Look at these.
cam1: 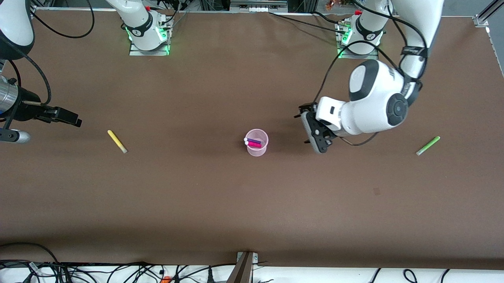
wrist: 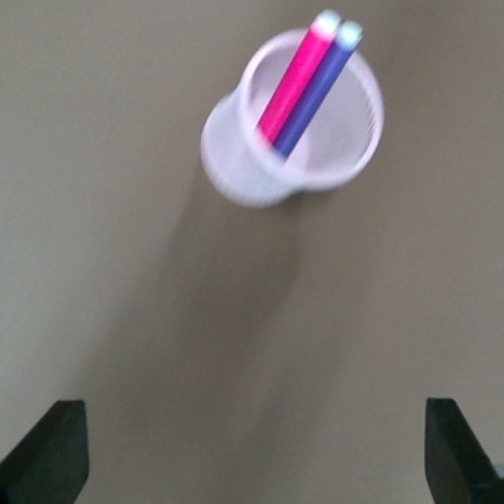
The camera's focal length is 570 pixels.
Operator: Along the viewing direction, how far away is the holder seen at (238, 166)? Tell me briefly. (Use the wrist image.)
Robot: 36.0 centimetres from the camera.
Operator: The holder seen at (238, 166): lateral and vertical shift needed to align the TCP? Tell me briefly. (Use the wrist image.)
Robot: The move is 2.5 centimetres left and 6.2 centimetres up.
